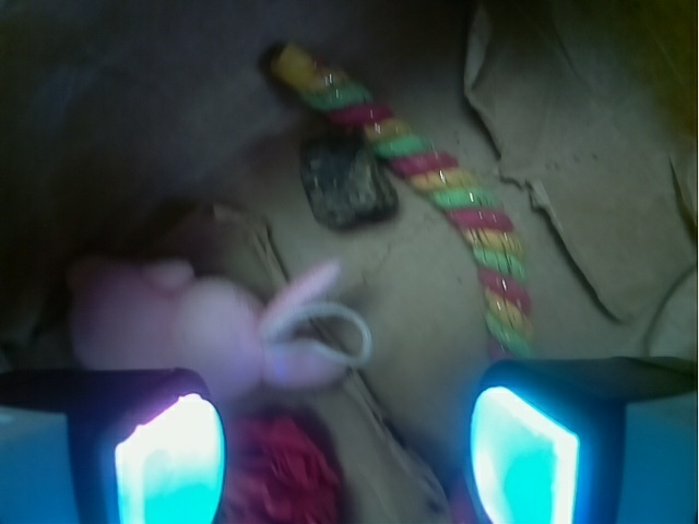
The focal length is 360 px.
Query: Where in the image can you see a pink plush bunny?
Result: (x=186, y=322)
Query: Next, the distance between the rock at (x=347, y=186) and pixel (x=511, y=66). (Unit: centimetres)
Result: 9.9
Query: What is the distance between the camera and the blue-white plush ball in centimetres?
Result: not in frame
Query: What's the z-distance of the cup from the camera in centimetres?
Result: no cup in this image
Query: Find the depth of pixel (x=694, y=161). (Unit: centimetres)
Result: 14.1
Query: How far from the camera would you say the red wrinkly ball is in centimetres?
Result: 12.1
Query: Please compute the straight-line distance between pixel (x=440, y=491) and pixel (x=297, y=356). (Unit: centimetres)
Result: 7.2
